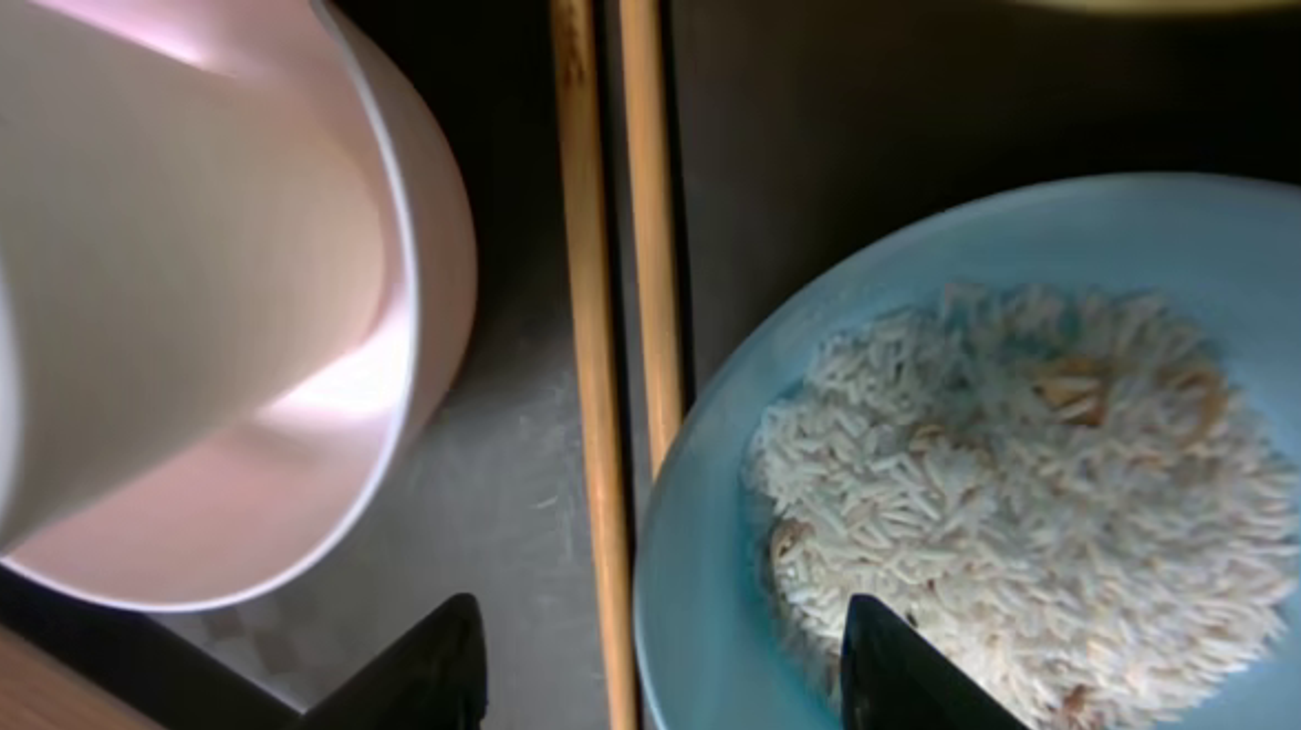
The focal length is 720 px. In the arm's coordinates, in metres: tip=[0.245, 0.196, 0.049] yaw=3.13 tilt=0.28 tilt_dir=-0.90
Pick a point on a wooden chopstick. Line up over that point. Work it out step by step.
Wooden chopstick: at (576, 58)
Going straight down, the gripper lands at: (707, 499)
Error right in the image ≈ -0.027 m
Error up in the image ≈ 0.088 m
Image right, in the arm's axes = (cos(yaw), sin(yaw)) = (cos(3.13), sin(3.13)) = (-1.000, 0.012)
Image up, in the arm's axes = (-sin(yaw), cos(yaw)) = (-0.012, -1.000)
Move = error right × image right + error up × image up = -0.027 × (-1.000, 0.012) + 0.088 × (-0.012, -1.000) = (0.026, -0.088) m
New position = tip + move = (0.245, 0.196) + (0.026, -0.088) = (0.271, 0.108) m
Length of the move = √(0.026² + (-0.088)²) = 0.092 m
Lined up before the move (within 0.02 m)? 0.092 ≥ 0.02, so no
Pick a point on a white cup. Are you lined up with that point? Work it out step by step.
White cup: at (171, 268)
Going straight down, the gripper lands at: (707, 499)
Error right in the image ≈ -0.062 m
Error up in the image ≈ 0.050 m
Image right, in the arm's axes = (cos(yaw), sin(yaw)) = (cos(3.13), sin(3.13)) = (-1.000, 0.012)
Image up, in the arm's axes = (-sin(yaw), cos(yaw)) = (-0.012, -1.000)
Move = error right × image right + error up × image up = -0.062 × (-1.000, 0.012) + 0.050 × (-0.012, -1.000) = (0.061, -0.051) m
New position = tip + move = (0.245, 0.196) + (0.061, -0.051) = (0.306, 0.145) m
Length of the move = √(0.061² + (-0.051)²) = 0.080 m
Lined up (within 0.02 m)? 0.080 ≥ 0.02, so no
